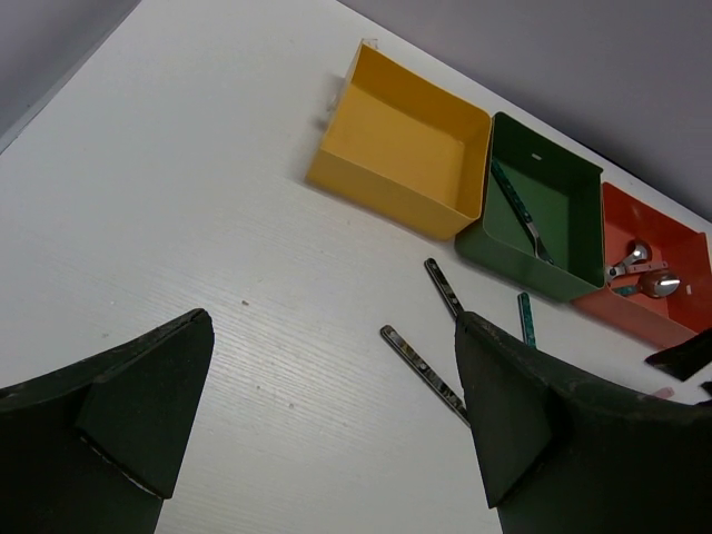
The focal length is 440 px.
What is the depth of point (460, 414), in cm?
45.1
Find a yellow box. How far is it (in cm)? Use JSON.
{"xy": [404, 144], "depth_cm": 57.8}
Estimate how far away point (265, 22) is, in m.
0.573
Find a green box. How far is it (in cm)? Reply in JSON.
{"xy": [557, 184], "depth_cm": 65.1}
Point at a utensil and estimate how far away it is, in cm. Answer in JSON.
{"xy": [523, 214], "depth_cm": 59.9}
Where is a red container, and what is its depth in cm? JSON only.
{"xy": [663, 322], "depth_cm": 55.7}
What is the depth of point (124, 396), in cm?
9.3
